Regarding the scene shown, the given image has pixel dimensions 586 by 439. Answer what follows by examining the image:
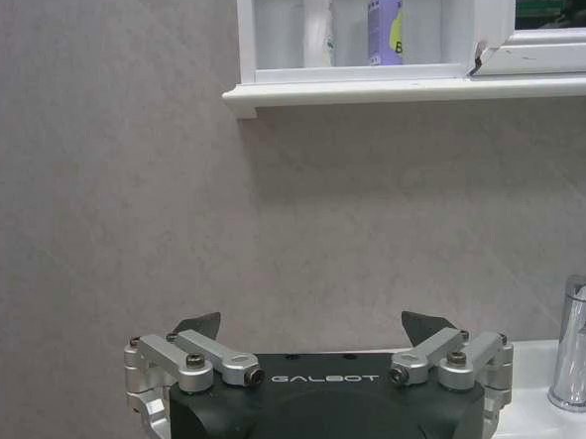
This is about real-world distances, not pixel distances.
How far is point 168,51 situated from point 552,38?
49.1 cm

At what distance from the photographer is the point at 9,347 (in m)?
0.593

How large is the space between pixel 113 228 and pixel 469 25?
0.549 m

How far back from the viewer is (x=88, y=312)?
1.938 feet

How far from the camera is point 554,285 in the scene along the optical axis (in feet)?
1.973

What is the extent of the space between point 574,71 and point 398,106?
0.211 m

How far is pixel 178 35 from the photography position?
550 mm

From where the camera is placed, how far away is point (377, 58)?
0.497 metres

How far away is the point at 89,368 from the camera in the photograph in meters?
0.600

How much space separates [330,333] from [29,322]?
18.41 inches

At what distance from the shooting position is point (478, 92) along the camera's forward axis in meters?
0.468

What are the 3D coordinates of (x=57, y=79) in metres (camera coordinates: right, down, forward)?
(-0.336, -0.199, 0.553)

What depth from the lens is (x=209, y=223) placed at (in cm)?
58.1

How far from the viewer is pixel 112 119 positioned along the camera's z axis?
1.840 feet

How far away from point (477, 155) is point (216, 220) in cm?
40.0

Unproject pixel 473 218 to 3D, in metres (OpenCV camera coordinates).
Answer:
(0.275, -0.001, 0.587)

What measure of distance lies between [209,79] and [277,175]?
16.7cm

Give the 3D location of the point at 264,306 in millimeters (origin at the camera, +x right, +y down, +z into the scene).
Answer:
(-44, 135, 597)
